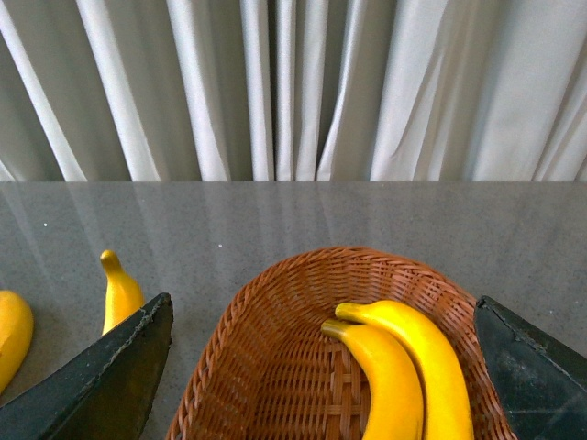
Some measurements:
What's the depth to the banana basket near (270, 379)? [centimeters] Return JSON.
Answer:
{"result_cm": 32.8}
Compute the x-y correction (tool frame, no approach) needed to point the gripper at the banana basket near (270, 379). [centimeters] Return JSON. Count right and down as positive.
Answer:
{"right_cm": -3.0, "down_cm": 21.6}
